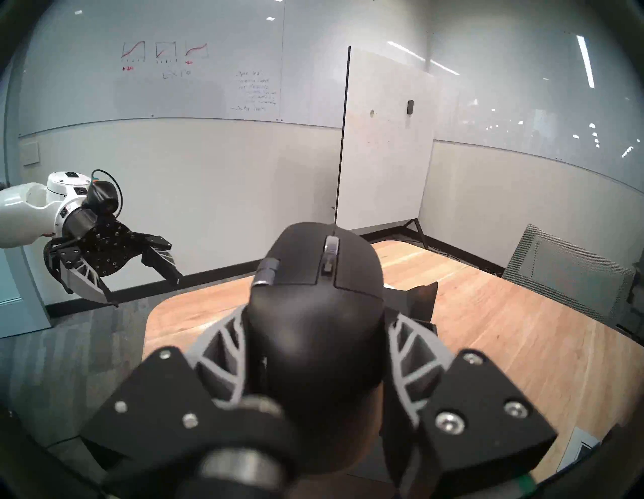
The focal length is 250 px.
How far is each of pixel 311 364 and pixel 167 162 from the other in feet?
5.824

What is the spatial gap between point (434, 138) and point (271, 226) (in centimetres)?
200.9

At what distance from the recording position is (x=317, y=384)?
3.47 inches

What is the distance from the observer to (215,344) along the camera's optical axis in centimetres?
8.3

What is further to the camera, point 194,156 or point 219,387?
point 194,156

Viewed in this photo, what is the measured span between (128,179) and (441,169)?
111.41 inches

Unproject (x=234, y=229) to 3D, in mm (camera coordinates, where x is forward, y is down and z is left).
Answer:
(1909, -110, 659)

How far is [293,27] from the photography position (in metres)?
1.558

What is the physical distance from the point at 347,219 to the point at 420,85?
143.0 cm

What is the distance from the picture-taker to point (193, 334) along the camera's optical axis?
48.0 centimetres

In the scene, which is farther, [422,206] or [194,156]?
[422,206]

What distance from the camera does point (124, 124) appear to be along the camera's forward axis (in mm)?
1244

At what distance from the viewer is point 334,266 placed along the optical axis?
10.8 cm

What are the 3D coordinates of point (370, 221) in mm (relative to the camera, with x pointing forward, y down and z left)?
(2393, -222, -512)

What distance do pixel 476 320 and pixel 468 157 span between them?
2.334 metres

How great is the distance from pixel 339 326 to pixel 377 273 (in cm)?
3.8

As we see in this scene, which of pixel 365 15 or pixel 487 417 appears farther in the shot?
pixel 365 15

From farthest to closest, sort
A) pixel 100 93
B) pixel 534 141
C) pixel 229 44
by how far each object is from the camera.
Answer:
1. pixel 534 141
2. pixel 229 44
3. pixel 100 93

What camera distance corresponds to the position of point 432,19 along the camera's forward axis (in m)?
2.192

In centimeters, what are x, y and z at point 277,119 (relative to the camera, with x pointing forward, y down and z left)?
(175.7, -92.2, 30.5)

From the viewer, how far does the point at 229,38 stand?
54.11 inches

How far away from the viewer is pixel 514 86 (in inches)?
70.32

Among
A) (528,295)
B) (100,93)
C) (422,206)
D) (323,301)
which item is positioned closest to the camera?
(323,301)
